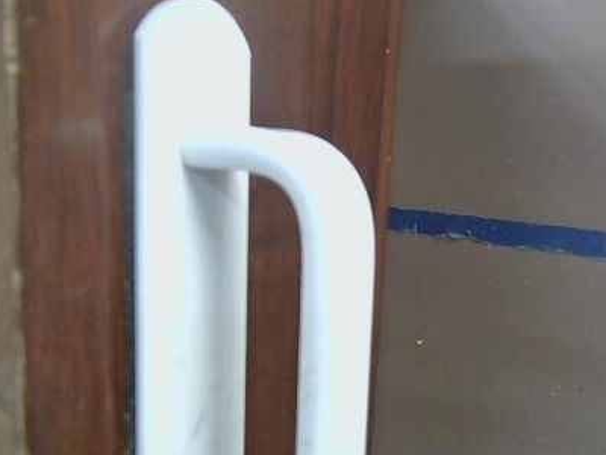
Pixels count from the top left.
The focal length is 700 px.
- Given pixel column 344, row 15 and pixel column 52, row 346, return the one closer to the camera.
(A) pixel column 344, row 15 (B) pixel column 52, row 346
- B
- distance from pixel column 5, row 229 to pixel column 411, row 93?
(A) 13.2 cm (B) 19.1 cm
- B
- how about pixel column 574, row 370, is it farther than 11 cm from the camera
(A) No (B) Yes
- B
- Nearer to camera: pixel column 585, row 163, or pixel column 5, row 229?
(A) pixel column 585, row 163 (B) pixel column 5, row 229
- B
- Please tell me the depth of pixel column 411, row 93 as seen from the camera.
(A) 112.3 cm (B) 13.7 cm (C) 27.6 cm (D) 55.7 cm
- C
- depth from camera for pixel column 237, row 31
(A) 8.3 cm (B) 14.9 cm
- B
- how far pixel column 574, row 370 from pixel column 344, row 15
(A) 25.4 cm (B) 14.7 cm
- B
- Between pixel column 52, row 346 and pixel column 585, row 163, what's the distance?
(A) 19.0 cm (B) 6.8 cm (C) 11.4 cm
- A
